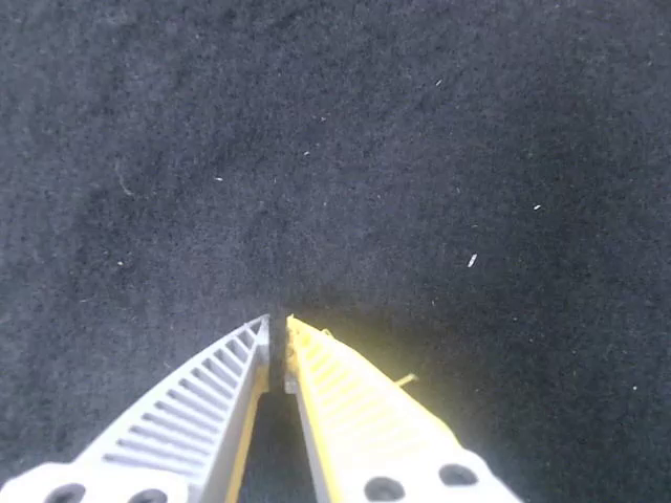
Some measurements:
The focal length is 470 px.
- I want to know how far pixel (126, 474) is from the camera. In cm, please.
- 7.1 cm.
- Depth estimate for pixel (0, 140), please. In cm, please.
- 13.6 cm.
- What distance separates pixel (659, 22) from the camera? In cm, please.
- 15.6 cm.
